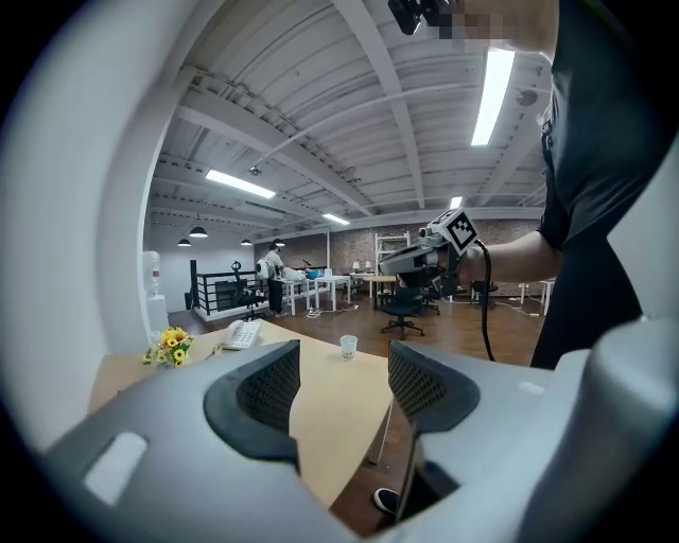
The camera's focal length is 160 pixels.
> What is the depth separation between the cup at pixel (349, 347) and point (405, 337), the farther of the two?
1.60 m
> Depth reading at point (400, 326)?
2.40 m
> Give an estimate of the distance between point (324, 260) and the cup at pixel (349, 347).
5.01 m
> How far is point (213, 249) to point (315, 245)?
3.65 m
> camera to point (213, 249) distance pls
4.73 m
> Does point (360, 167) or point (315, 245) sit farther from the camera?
point (315, 245)
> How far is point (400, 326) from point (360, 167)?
2.94 m
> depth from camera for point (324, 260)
5.55 m
